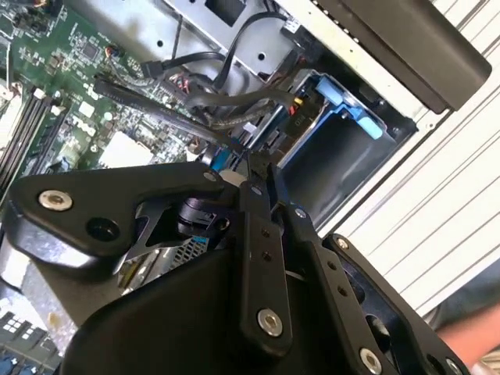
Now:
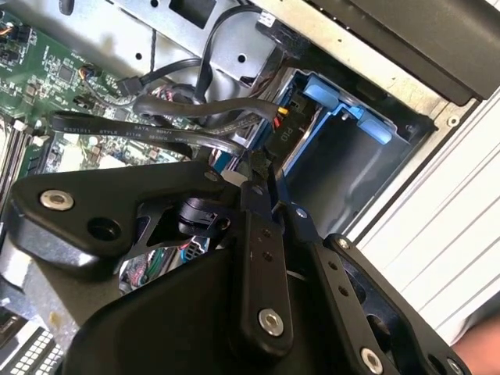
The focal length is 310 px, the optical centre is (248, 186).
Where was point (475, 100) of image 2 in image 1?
[448, 110]
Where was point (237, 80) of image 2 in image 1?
[255, 75]
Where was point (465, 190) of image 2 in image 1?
[435, 198]
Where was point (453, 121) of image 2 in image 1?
[431, 125]
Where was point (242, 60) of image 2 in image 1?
[262, 58]
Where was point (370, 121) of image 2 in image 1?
[366, 119]
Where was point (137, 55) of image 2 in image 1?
[159, 42]
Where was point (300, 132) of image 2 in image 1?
[309, 121]
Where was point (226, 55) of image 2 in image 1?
[248, 52]
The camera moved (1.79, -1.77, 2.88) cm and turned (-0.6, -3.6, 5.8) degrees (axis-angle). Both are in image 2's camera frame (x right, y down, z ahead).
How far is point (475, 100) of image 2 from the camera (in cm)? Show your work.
In image 1: (448, 110)
Lens distortion: small
Corrected for the turn = (448, 110) rotated by (0.6, 3.6, -5.8) degrees = (468, 81)
Disparity in y = 81 − 100 = -19 px
Pixels from centre = 81 − 186 = -105 px
Depth = (focal length × move down − pixels from centre × move ahead) / disparity = (310 × (-1.77) − (-105) × 2.88) / (-19) = (-548.7 − (-302.4)) / (-19) = -246.3 / (-19) = 13.0 cm
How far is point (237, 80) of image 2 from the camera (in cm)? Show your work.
In image 1: (255, 75)
Lens distortion: small
Corrected for the turn = (255, 75) rotated by (0.6, 3.6, -5.8) degrees = (263, 70)
Disparity in x = 263 − 237 = 26 px
Pixels from centre = 263 − 248 = 15 px
Depth = (focal length × move right − pixels from centre × move ahead) / disparity = (310 × 1.79 − 15 × 2.88) / 26 = (554.9 − 43.2) / 26 = 511.7 / 26 = 19.7 cm
